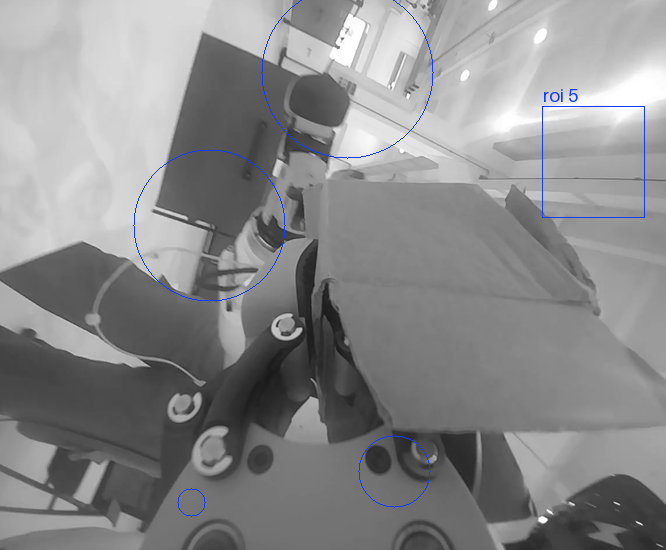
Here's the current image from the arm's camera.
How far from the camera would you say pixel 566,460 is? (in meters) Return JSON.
{"value_m": 5.26}
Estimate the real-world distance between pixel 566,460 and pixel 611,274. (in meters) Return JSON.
{"value_m": 3.96}
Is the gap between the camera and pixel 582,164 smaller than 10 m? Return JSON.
{"value": true}
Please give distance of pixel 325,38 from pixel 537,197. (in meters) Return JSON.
{"value_m": 6.12}
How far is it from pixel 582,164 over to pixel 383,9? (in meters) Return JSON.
{"value_m": 5.59}
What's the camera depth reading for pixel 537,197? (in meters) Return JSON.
{"value_m": 6.84}
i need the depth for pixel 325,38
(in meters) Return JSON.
{"value_m": 4.81}
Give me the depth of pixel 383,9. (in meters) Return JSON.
{"value_m": 5.97}
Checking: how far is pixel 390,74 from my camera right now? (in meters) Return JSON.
{"value_m": 6.75}
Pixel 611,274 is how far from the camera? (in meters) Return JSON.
{"value_m": 5.83}
